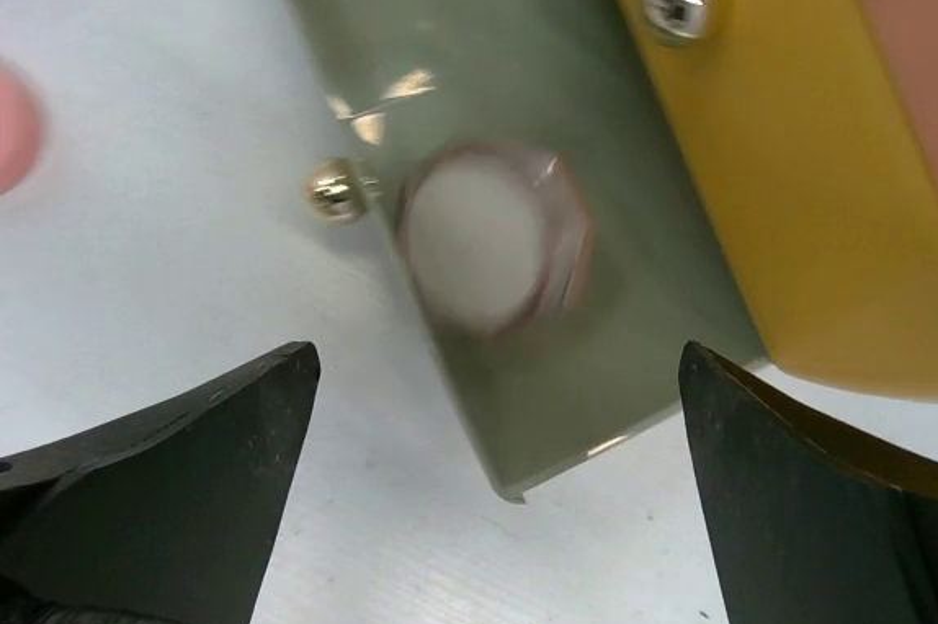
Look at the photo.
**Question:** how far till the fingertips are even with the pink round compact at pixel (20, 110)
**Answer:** 4.7 inches

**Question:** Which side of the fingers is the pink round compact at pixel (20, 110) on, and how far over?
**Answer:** left by 7.2 inches

